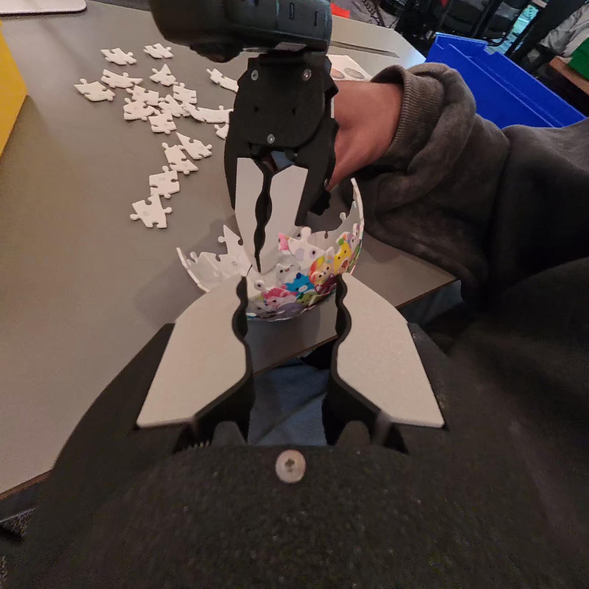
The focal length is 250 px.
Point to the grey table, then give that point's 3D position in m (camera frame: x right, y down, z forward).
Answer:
[63, 271], at (-0.172, -0.018, 0.185)

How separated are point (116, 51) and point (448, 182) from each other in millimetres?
441

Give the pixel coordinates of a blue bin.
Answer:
[503,86]

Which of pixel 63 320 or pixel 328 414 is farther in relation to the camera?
pixel 328 414

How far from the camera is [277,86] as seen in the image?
0.549 ft

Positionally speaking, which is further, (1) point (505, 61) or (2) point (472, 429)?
(1) point (505, 61)

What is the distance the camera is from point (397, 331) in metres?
0.088

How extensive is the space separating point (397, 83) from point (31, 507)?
1.714ft

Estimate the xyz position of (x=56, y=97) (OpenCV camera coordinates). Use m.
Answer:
(-0.249, -0.205, 0.258)

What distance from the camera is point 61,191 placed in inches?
8.39

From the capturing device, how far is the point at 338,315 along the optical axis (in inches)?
4.00

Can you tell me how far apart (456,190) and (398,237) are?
0.076m

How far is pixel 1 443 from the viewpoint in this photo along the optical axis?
0.136m

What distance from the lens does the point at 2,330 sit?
159 millimetres

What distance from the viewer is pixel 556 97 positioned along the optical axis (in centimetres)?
48.8

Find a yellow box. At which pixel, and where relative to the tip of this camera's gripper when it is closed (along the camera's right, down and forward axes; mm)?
[9,95], offset (-253, -168, 77)

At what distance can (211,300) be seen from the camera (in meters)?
0.104

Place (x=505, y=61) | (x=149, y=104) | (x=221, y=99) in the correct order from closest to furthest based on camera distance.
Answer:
1. (x=149, y=104)
2. (x=221, y=99)
3. (x=505, y=61)

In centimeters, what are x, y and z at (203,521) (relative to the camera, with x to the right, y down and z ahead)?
(-1.5, 3.9, 4.2)

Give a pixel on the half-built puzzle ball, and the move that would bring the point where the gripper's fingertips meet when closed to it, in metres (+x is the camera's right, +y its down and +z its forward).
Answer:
[321,271], offset (0.016, -0.003, -0.008)

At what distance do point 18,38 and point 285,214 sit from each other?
394mm
